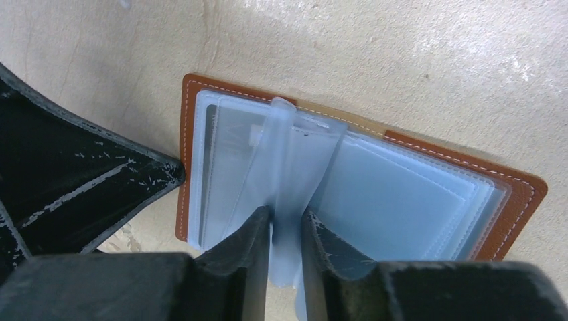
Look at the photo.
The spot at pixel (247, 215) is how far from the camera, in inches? It's 6.0 in away.
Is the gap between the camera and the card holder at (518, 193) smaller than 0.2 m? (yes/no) Yes
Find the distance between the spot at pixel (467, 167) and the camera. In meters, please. Close to 0.124 m.
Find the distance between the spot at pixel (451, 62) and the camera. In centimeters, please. I'd estimate 11.4 cm.
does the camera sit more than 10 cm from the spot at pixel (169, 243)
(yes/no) Yes
